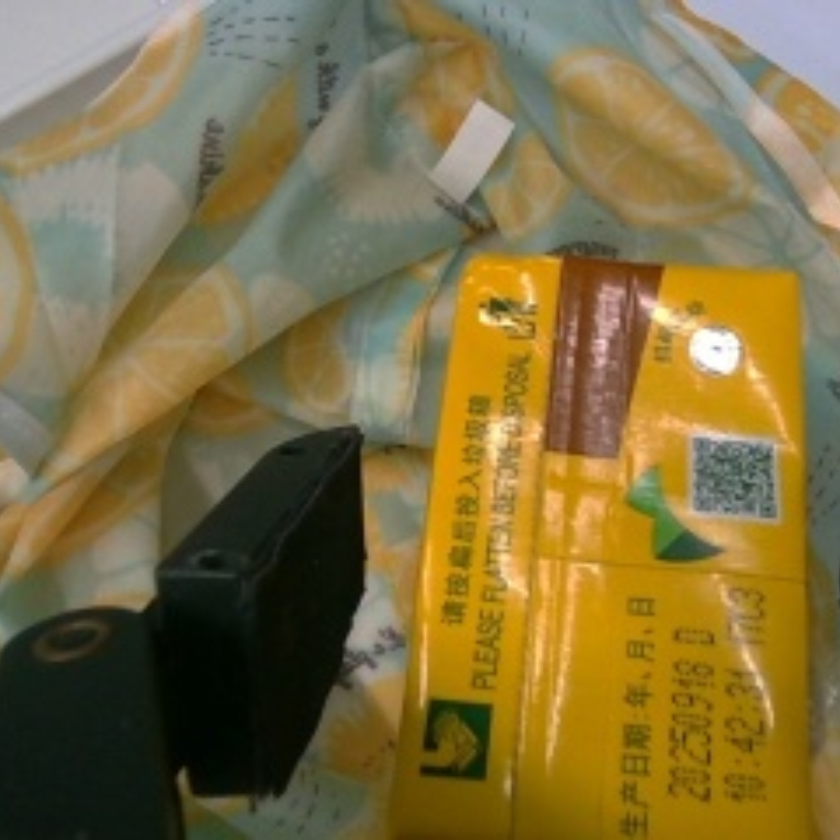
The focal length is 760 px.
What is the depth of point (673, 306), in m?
0.086
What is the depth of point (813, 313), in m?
0.176
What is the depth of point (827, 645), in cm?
16.0
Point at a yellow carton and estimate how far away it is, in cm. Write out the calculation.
Location: (603, 561)
Edge pixels: (425, 547), (803, 547)
Span in pixels = 803 - 425 = 378 px
Physical span ≈ 3.9 cm
Depth = focal length × physical span / span in pixels = 760 × 3.9 / 378 = 7.8 cm
